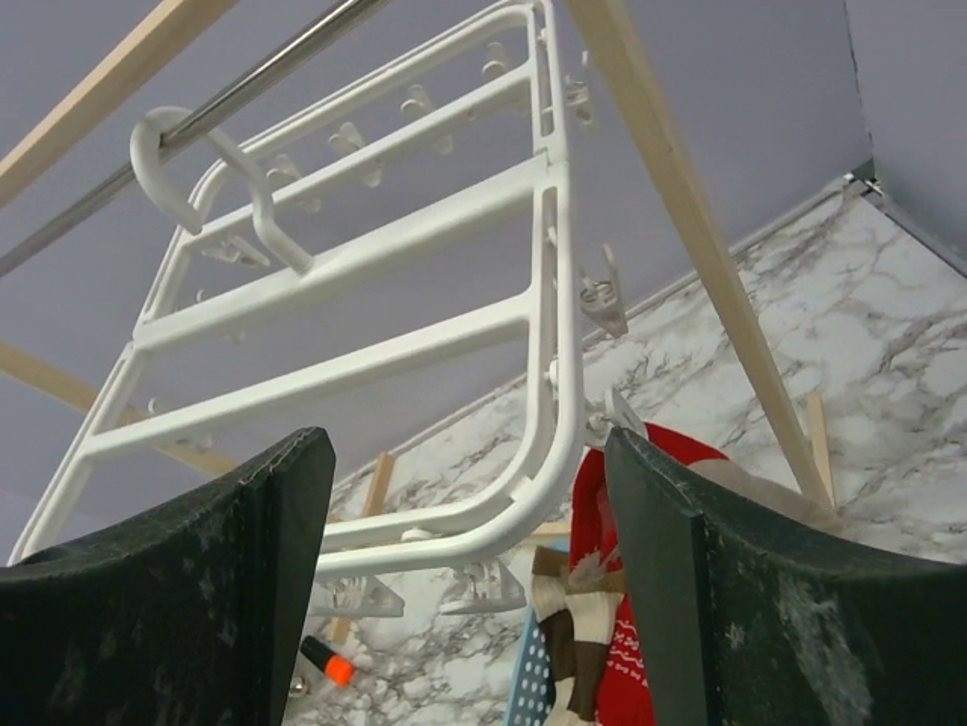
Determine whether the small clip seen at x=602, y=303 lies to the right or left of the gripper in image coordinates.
Right

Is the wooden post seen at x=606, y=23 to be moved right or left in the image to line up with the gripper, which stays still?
Left

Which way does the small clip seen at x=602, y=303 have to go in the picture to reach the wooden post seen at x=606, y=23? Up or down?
Up

